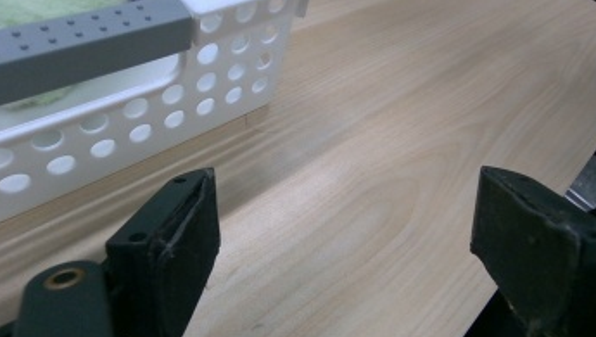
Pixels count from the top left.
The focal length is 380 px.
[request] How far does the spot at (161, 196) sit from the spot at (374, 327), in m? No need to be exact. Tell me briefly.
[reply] 0.11 meters
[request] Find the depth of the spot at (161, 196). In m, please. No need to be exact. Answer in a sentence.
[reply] The depth is 0.08 meters.
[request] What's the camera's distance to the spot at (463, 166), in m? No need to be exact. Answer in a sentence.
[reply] The depth is 0.21 meters.
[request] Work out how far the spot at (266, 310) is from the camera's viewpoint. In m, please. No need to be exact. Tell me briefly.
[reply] 0.15 meters or so.
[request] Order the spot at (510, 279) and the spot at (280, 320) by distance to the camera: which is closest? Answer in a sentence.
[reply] The spot at (510, 279) is nearer the lens.
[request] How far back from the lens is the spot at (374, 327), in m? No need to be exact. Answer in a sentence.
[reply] It's 0.15 meters away.
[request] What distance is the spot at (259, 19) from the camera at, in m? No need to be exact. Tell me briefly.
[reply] Roughly 0.15 meters from the viewpoint.
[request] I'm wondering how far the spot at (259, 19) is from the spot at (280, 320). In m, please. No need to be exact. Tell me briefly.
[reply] Looks like 0.12 meters.
